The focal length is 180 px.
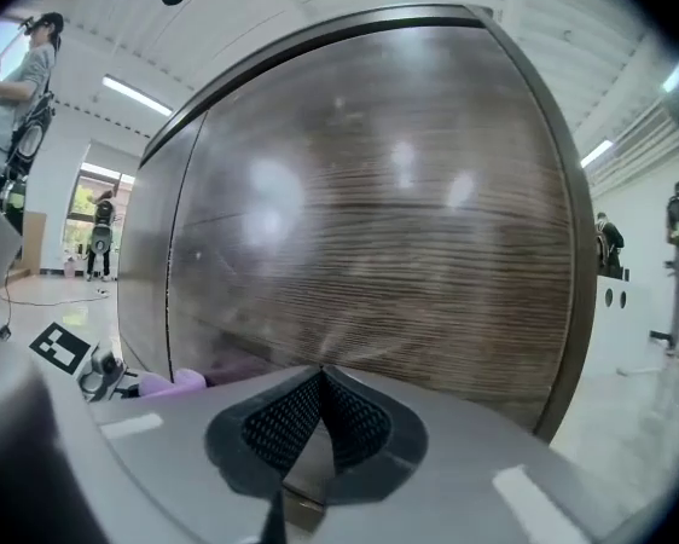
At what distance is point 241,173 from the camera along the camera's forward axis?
0.14 meters

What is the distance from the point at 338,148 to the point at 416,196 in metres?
0.06

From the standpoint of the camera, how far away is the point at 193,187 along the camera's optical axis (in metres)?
0.17

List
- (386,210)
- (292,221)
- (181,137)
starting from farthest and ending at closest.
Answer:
(181,137), (292,221), (386,210)

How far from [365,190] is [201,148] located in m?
0.24

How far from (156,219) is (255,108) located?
23.5 cm

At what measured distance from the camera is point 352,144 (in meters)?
0.11

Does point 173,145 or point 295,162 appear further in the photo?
point 173,145

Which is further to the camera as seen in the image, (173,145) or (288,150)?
(173,145)

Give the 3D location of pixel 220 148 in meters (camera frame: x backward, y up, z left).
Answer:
(-0.158, 0.143, 0.132)

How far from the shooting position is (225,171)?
0.15 meters

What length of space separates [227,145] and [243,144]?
3.0cm

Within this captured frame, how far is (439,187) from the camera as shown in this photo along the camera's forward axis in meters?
0.09

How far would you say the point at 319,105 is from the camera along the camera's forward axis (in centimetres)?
11.9

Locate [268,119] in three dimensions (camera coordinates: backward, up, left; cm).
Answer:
(-13.6, 14.7, 6.4)

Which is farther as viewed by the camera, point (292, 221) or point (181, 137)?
point (181, 137)

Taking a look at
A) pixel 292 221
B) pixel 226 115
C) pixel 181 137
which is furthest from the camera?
pixel 181 137

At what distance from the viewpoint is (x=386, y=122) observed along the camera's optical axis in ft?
0.34

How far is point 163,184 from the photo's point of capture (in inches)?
8.19

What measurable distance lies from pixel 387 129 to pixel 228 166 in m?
0.15

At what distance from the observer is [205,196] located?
160mm

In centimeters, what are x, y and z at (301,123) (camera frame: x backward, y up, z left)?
(-12.3, 12.2, 2.9)

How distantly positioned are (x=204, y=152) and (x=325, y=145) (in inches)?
6.97
